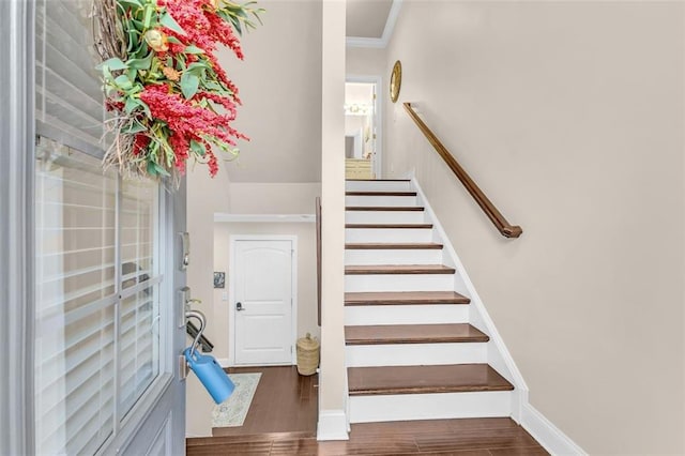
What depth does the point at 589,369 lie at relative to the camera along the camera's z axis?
1.43m

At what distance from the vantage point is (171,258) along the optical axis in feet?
3.67

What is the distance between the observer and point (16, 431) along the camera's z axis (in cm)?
52

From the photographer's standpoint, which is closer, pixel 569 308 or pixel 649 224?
pixel 649 224

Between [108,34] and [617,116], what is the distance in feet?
5.38

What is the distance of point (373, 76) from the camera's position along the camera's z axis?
5570 mm

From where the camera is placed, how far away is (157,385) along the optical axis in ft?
3.45

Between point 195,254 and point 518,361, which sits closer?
point 518,361

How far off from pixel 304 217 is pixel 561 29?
332 centimetres

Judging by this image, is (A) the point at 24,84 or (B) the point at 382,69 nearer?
(A) the point at 24,84

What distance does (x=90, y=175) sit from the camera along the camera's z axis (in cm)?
77

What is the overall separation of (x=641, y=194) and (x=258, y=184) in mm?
3694

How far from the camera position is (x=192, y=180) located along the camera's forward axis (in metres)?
2.52

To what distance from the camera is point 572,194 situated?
152cm

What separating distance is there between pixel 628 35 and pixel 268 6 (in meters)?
2.37

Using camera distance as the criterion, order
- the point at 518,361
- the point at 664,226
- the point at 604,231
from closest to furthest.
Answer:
the point at 664,226 < the point at 604,231 < the point at 518,361

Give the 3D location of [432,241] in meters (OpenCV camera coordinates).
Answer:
(0.81, 0.12, 3.07)

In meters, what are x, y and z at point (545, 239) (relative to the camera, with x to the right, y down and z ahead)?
(1.00, 0.06, 1.69)

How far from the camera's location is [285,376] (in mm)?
4668

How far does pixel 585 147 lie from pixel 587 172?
0.11 metres

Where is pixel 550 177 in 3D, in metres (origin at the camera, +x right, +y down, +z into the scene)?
(1.00, -0.24, 1.65)

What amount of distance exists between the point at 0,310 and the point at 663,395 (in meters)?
1.74

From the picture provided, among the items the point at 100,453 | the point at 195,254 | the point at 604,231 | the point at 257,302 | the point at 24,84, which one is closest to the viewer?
the point at 24,84
